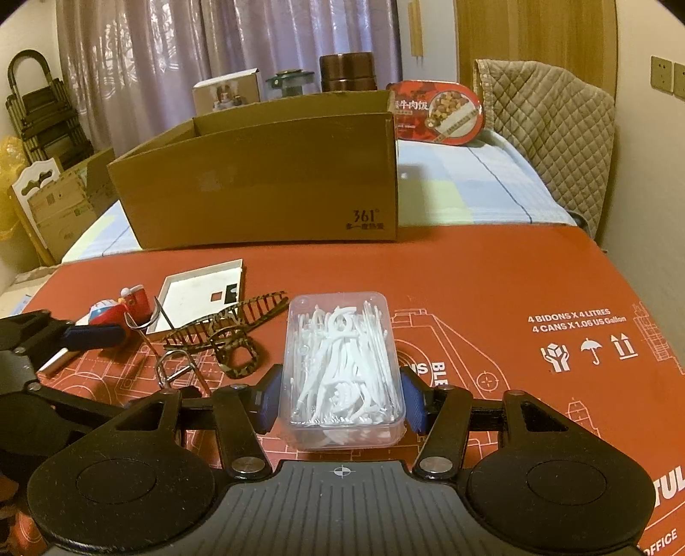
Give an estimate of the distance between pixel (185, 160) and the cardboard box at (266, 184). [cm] 9.2 cm.
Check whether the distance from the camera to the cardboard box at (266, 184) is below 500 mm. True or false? True.
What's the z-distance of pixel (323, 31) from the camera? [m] 1.050 m.
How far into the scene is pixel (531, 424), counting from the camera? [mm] 73 mm.
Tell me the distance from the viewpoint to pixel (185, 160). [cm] 27.5 cm.
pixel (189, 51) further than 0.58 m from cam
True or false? True.
